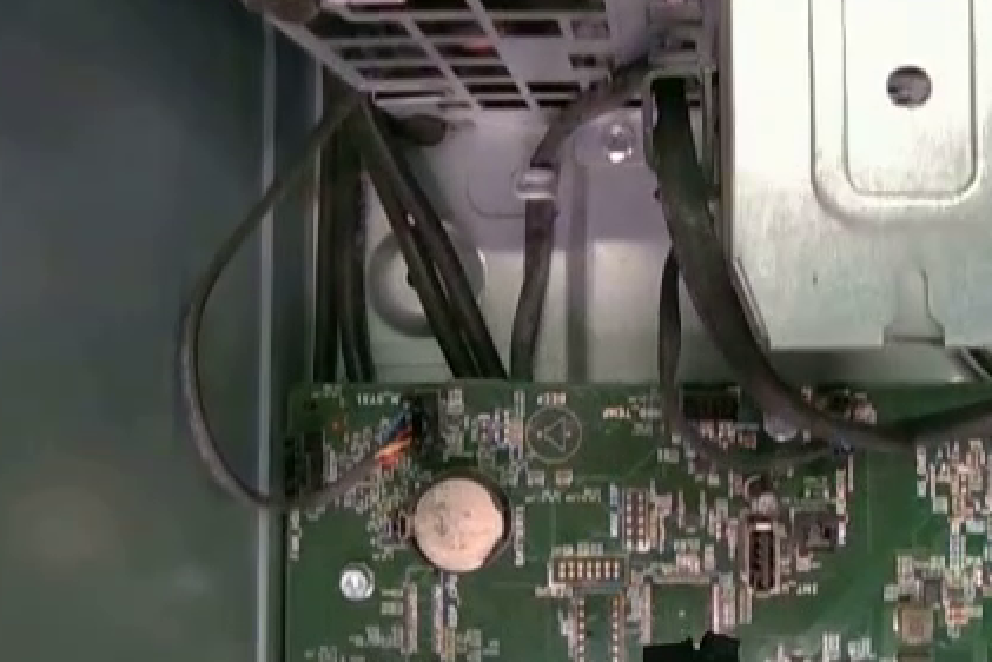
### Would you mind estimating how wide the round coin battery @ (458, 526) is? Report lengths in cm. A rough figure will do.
2 cm

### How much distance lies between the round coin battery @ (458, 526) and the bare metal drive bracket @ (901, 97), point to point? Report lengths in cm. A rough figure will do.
13 cm

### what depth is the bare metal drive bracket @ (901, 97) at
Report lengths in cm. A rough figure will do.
13 cm

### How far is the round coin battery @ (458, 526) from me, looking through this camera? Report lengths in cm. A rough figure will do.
20 cm

